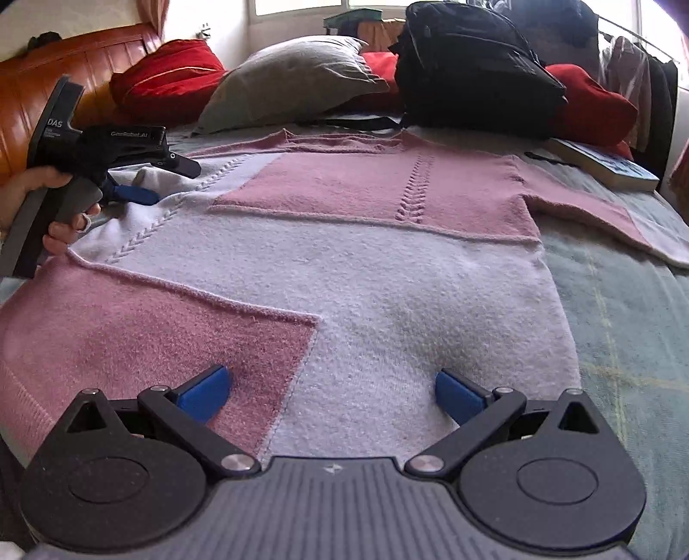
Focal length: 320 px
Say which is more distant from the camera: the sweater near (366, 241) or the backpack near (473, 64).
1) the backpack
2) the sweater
1
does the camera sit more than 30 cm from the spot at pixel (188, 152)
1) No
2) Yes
2
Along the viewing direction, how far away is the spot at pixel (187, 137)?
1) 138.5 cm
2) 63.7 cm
2
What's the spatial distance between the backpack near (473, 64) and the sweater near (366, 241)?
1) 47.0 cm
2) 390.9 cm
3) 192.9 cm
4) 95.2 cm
1
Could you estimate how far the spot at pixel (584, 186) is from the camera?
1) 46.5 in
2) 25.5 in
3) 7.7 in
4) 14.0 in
4
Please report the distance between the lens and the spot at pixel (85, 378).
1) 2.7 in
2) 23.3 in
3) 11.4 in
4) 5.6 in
4
